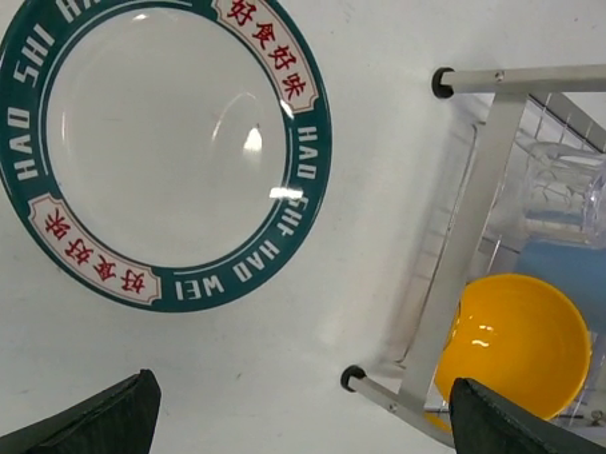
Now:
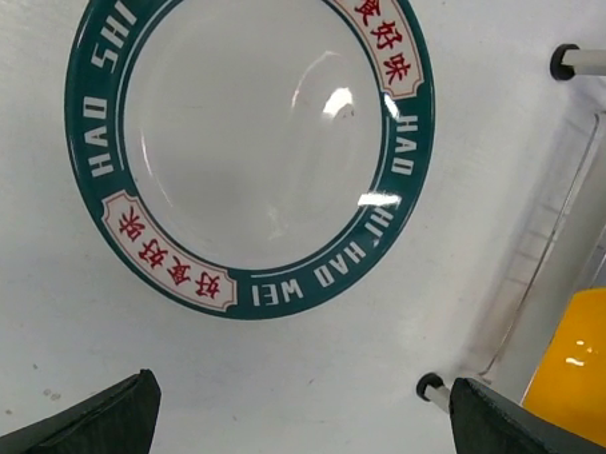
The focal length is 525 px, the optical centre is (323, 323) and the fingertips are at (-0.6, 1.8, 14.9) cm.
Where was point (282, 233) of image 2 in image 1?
[200, 234]
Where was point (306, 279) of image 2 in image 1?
[226, 275]
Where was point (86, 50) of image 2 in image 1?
[8, 66]
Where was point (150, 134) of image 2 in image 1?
[71, 143]
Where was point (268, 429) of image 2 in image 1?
[201, 423]
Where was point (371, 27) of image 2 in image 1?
[268, 50]
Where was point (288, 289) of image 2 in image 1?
[210, 284]
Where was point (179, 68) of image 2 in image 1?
[96, 85]
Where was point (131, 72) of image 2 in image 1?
[51, 87]
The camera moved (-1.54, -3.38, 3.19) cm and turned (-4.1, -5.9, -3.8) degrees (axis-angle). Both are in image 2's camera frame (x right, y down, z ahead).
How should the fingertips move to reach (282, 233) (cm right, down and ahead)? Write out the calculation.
In image 1: (200, 234)
Lens distortion: small
Without the rotation = (200, 234) rotated by (4.1, 5.9, 3.8) degrees = (262, 191)
Parallax in y = 191 - 233 = -42 px
Pixels from centre = 191 - 323 = -132 px
Depth = (focal length * move down - pixels from centre * move ahead) / parallax = (525 * (-3.38) - (-132) * 3.19) / (-42) = (-1774.5 - (-421.08)) / (-42) = -1353.42 / (-42) = 32.2 cm
Right of the camera = (x - centre x) * depth / focal length = (282 - 323) * 32.2 / 525 = -2.5 cm
Down from the camera = (y - centre y) * depth / focal length = (233 - 323) * 32.2 / 525 = -5.5 cm
From the fingertips = (right, down, depth) - fingertips = (-2.5, -5.5, 32.2) - (-0.6, 1.8, 14.9) = (-1.9, -7.3, 17.3) cm
Between the fingers? no
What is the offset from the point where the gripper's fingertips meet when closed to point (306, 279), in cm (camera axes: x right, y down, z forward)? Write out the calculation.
In image 1: (226, 275)
Lens distortion: small
Without the rotation = (226, 275) rotated by (4.1, 5.9, 3.8) degrees = (285, 233)
Parallax in y = 233 - 279 = -46 px
Pixels from centre = 233 - 323 = -90 px
Depth = (focal length * move down - pixels from centre * move ahead) / parallax = (525 * (-3.38) - (-90) * 3.19) / (-46) = (-1774.5 - (-287.1)) / (-46) = -1487.4 / (-46) = 32.3 cm
Right of the camera = (x - centre x) * depth / focal length = (306 - 323) * 32.3 / 525 = -1.0 cm
Down from the camera = (y - centre y) * depth / focal length = (279 - 323) * 32.3 / 525 = -2.7 cm
From the fingertips = (right, down, depth) - fingertips = (-1.0, -2.7, 32.3) - (-0.6, 1.8, 14.9) = (-0.4, -4.5, 17.4) cm
Between the fingers? no
